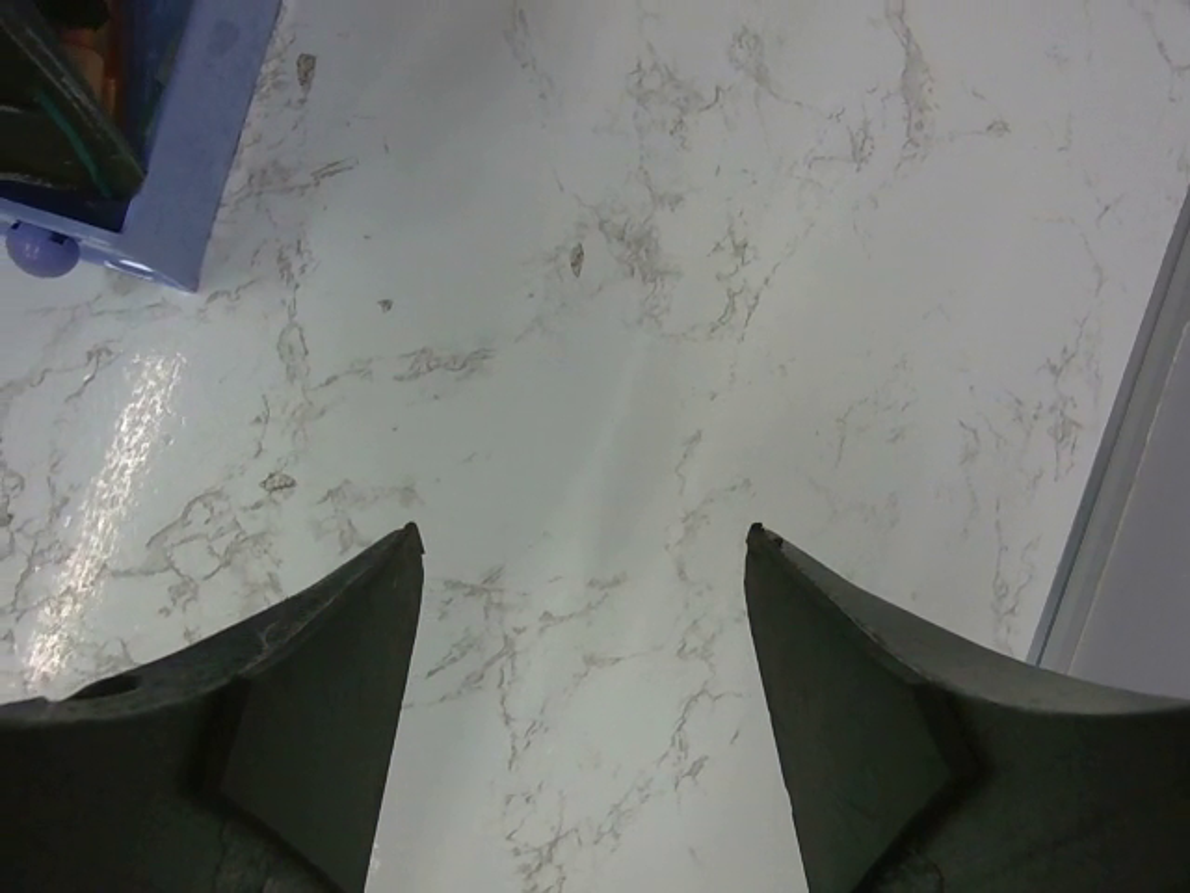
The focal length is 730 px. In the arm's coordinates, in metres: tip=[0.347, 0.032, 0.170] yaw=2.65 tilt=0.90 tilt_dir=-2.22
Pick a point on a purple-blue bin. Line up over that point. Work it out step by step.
Purple-blue bin: at (158, 240)
Spot straight below the gripper: (510, 506)
Gap right in the image ≈ -0.117 m
Gap up in the image ≈ 0.088 m
Image right, in the arm's axes = (cos(yaw), sin(yaw)) = (cos(2.65), sin(2.65)) = (-0.882, 0.472)
Image up, in the arm's axes = (-sin(yaw), cos(yaw)) = (-0.472, -0.882)
Move = gap right · image right + gap up · image up = -0.117 · (-0.882, 0.472) + 0.088 · (-0.472, -0.882) = (0.062, -0.133) m
New position = tip + move = (0.347, 0.032) + (0.062, -0.133) = (0.409, -0.101) m
Length of the move = √(0.062² + (-0.133)²) = 0.147 m
Lined up before the move (within 0.02 m)? 0.147 ≥ 0.02, so no
